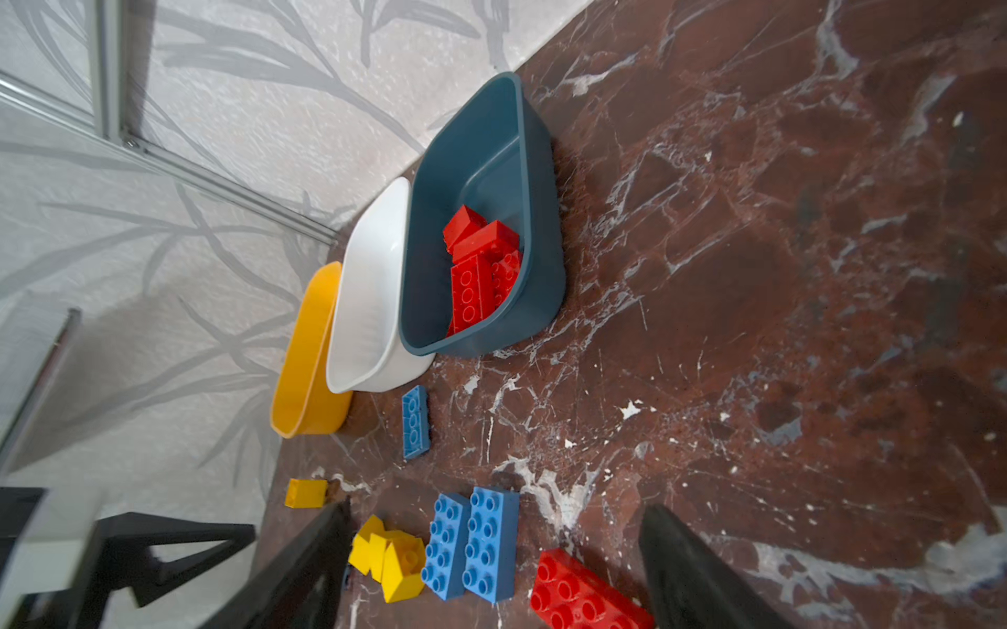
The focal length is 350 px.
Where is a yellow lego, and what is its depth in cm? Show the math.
Pixel: (306, 492)
Edge pixels: (287, 493), (325, 493)
Apparent size = 325 - 287 = 38 px
Real size ~ 4.9 cm
Depth = focal length * real size / apparent size = 350 * 4.9 / 38 = 45.1 cm
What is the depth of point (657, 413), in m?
0.214
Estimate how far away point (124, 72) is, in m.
0.527
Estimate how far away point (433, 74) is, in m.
0.509
